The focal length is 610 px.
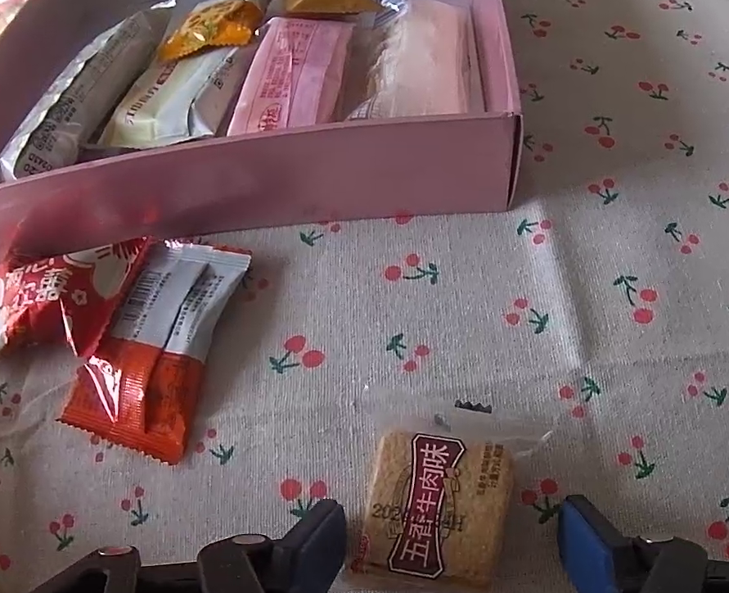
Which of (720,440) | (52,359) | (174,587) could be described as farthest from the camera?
(52,359)

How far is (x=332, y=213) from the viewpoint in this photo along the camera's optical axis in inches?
8.36

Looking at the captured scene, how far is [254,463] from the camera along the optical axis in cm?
17.3

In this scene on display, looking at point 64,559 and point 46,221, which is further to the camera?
point 46,221

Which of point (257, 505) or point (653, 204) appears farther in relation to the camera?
point (653, 204)

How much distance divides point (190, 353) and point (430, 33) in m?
0.156

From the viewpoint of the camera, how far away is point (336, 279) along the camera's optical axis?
20.3 centimetres

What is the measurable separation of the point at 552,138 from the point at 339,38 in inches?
3.69

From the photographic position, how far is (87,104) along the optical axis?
0.800ft

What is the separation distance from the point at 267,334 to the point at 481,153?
0.290 ft

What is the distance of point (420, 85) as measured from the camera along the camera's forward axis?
0.707 feet

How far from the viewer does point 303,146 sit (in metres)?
0.184

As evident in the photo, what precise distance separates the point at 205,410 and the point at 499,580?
0.102m

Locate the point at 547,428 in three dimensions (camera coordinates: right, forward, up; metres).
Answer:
(0.051, 0.164, -0.037)

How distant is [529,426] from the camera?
16.5cm

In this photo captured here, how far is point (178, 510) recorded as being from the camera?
0.555 feet

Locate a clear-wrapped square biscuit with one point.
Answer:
(439,508)

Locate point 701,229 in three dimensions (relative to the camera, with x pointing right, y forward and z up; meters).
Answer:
(0.117, 0.190, 0.026)
